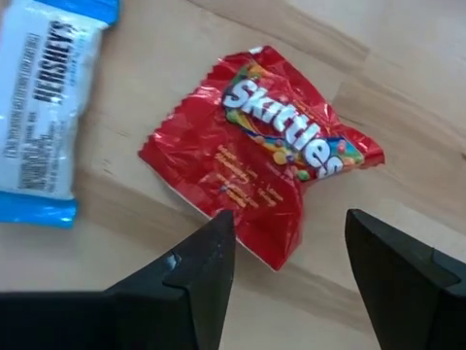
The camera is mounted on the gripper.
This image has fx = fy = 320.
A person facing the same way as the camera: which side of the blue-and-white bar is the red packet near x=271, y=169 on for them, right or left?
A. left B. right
B
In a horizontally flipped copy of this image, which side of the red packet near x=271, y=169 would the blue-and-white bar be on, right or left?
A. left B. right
B
